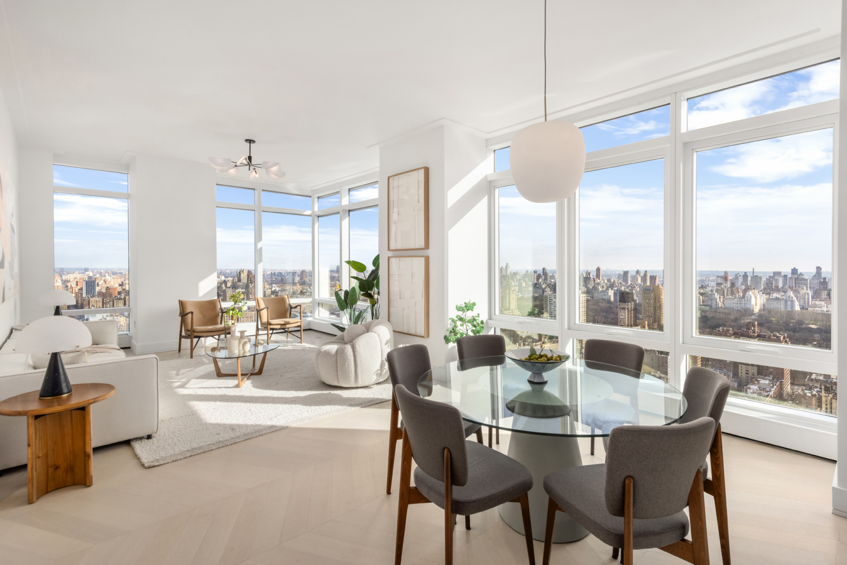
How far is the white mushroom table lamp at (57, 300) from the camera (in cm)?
408.2
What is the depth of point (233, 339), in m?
4.383
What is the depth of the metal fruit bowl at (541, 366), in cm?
220.1
